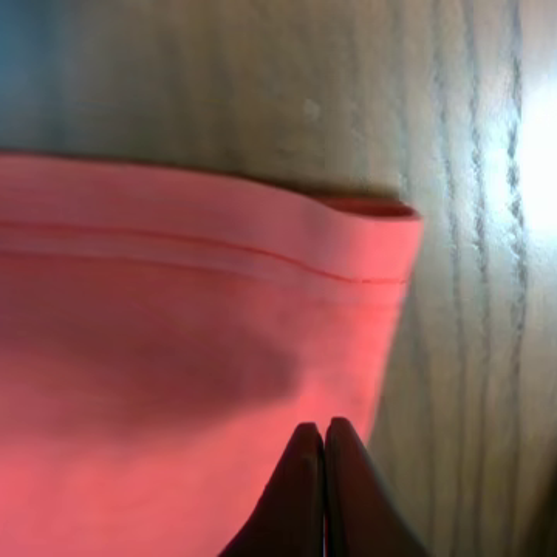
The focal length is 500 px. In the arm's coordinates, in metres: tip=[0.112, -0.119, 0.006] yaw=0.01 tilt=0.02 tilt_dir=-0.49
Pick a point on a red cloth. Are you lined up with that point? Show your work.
Red cloth: at (102, 317)
Spot straight below the gripper: (318, 396)
Error right in the image ≈ -0.045 m
Error up in the image ≈ 0.019 m
Image right, in the arm's axes = (cos(yaw), sin(yaw)) = (cos(0.01), sin(0.01)) = (1.000, 0.010)
Image up, in the arm's axes = (-sin(yaw), cos(yaw)) = (-0.010, 1.000)
Move = error right × image right + error up × image up = -0.045 × (1.000, 0.010) + 0.019 × (-0.010, 1.000) = (-0.045, 0.019) m
Target = tip + move = (0.112, -0.119) + (-0.045, 0.019) = (0.067, -0.100) m
Distance to move = √((-0.045)² + 0.019²) = 0.049 m
Lined up (within 0.02 m)? 0.049 ≥ 0.02, so no
